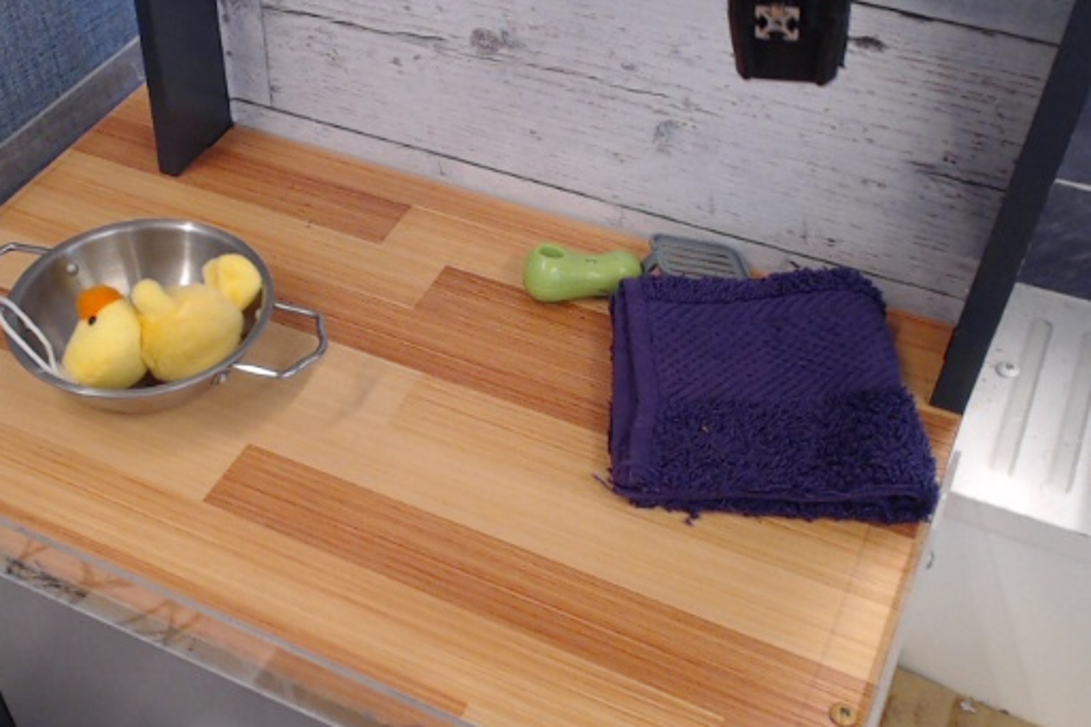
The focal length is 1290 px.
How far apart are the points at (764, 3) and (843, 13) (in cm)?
2.4
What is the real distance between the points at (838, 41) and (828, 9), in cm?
1.5
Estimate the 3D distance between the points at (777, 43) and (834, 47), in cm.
1.8
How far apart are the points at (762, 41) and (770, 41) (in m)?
0.002
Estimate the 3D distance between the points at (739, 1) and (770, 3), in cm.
1.5
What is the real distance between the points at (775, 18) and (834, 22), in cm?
1.9
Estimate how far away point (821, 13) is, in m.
0.326
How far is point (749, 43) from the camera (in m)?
0.347
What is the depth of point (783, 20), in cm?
31.9
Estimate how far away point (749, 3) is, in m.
0.331
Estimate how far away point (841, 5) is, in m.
0.324
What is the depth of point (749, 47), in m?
0.349
